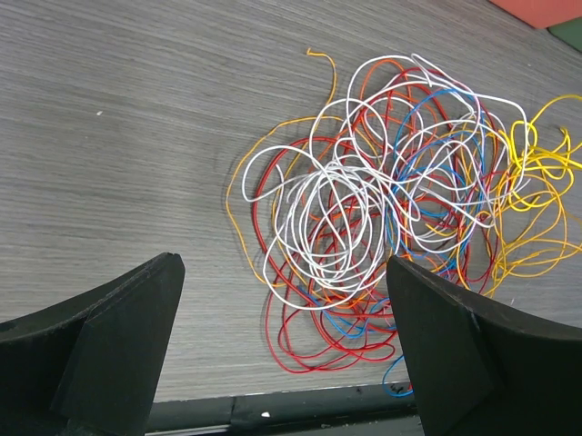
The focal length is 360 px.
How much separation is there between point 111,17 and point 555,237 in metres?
0.54

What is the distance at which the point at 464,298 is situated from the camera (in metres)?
0.09

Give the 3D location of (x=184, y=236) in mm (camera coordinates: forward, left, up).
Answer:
(275, 83, -13)

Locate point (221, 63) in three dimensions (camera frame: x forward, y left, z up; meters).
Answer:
(0.268, 0.053, 0.119)

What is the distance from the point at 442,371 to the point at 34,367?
9.4 centimetres

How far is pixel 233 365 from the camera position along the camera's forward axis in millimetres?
307

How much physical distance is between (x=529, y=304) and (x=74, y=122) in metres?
0.54

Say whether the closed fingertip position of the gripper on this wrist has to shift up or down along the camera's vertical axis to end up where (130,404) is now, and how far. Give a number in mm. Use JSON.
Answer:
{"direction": "down", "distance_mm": 35}

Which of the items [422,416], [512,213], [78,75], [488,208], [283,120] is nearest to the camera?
[422,416]

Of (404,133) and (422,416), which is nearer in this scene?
(422,416)

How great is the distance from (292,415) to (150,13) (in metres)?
0.37

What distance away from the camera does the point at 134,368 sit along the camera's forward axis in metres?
0.10

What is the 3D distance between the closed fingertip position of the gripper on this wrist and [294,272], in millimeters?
166

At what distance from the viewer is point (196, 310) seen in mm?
287

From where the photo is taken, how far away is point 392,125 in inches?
13.14

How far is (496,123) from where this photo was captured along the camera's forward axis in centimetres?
38.8

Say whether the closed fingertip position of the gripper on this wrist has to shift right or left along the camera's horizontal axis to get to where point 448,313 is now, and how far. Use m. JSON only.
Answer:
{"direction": "right", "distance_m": 0.044}

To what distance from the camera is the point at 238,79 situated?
0.902ft

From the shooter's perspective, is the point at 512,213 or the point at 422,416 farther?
the point at 512,213

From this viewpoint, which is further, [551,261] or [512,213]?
[551,261]

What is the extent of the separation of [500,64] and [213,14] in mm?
307

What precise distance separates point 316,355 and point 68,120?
0.900ft

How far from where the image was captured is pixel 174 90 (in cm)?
25.8

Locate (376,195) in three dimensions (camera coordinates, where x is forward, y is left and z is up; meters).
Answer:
(0.335, -0.079, 0.023)

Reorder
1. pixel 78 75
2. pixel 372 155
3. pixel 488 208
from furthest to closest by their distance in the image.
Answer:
pixel 488 208
pixel 372 155
pixel 78 75

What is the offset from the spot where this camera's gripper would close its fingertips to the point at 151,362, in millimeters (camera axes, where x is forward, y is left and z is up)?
(-34, 42, -28)

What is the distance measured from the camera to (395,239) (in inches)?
13.80
